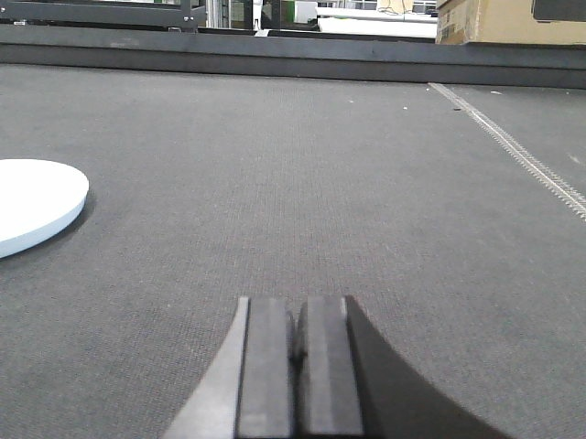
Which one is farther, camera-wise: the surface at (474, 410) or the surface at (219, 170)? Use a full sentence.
Of the surface at (474, 410) and the surface at (219, 170), the more remote from the camera is the surface at (219, 170).

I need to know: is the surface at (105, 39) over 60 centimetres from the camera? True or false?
true

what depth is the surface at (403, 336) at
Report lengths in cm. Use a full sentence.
From the lens, the surface at (403, 336) is about 30 centimetres away.

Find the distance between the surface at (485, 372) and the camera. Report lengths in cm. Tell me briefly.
The surface at (485, 372) sits 27 centimetres from the camera.

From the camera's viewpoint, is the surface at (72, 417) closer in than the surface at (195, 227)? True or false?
true

